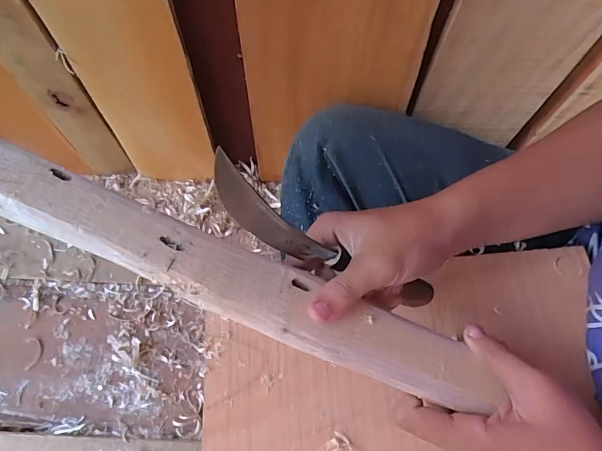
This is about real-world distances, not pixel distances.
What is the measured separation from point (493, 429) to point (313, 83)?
32.9 cm

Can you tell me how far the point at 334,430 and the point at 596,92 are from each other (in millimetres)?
416

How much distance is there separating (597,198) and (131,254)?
32.2 centimetres

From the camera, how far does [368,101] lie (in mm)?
448

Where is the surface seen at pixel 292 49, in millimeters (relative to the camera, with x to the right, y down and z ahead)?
(-8, -157, 389)

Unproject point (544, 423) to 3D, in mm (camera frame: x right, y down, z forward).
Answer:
(141, 115, 253)

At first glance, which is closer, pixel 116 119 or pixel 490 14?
pixel 490 14

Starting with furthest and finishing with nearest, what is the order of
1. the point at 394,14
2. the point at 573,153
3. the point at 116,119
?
the point at 116,119 → the point at 394,14 → the point at 573,153

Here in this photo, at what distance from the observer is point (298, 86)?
1.428 feet

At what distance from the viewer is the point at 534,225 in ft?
1.040

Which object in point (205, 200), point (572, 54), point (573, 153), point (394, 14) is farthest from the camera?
point (205, 200)

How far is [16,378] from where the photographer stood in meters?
0.524

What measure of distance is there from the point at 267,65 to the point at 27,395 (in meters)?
0.479

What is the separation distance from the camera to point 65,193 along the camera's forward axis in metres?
0.253

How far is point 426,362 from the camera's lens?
0.276 m

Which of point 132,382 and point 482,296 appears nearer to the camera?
point 482,296

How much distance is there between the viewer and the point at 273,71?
41.7 centimetres

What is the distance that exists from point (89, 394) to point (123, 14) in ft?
1.397

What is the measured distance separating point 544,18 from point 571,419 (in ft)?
0.994

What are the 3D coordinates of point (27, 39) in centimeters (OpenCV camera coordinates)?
(-24.6, -16.7, 38.8)

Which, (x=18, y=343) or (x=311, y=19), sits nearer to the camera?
(x=311, y=19)

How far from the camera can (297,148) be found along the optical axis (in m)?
0.434

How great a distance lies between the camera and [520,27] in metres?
0.367
